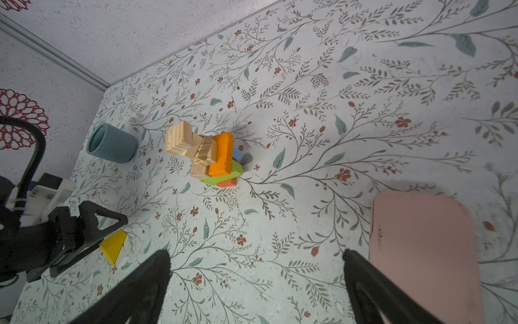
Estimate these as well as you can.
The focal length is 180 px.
Q1. For a two-finger grasp, how wide is the grey-blue mug?
A1. 7 centimetres

Q2. I want to know how far the yellow block @ [110, 245] is from the camera.
A2. 36 centimetres

